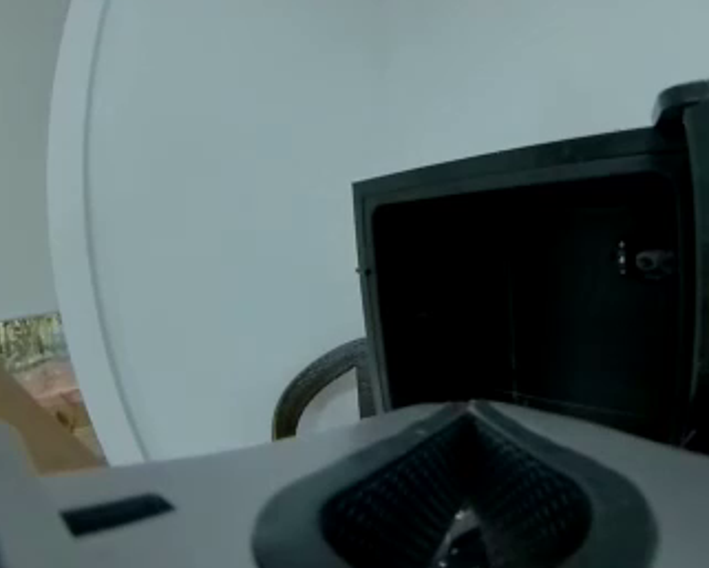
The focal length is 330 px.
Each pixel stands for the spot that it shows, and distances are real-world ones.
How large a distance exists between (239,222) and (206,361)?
38.0 cm

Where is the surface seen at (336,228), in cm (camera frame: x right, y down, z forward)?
(-5.9, -17.3, 108.2)

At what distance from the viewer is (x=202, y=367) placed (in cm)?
92.8

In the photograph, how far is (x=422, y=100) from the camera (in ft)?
3.198

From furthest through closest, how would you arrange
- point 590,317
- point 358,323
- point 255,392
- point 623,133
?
point 358,323 → point 255,392 → point 590,317 → point 623,133

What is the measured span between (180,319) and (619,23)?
1.317m

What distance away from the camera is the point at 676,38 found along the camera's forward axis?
36.4 centimetres

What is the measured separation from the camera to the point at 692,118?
10.2 centimetres

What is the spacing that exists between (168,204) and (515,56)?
999 millimetres

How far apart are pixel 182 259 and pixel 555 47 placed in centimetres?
110.8

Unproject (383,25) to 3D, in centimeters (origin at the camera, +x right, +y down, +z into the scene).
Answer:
(4.6, -98.4, 107.6)

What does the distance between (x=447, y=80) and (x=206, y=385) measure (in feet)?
3.670

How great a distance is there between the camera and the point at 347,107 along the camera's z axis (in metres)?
1.053

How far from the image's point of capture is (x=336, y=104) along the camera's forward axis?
1036 millimetres

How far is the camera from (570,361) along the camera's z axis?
49.0cm

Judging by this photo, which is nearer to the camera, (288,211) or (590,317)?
(590,317)

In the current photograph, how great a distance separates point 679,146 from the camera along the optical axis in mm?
134

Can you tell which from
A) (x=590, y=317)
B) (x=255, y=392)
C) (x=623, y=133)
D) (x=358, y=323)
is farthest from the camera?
(x=358, y=323)

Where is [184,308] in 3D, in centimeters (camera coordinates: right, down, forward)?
(-44.6, 6.9, 90.2)

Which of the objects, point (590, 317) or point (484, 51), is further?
point (484, 51)

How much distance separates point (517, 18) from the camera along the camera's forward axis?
660 mm

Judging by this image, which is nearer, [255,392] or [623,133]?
[623,133]

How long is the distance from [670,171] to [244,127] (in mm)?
1011
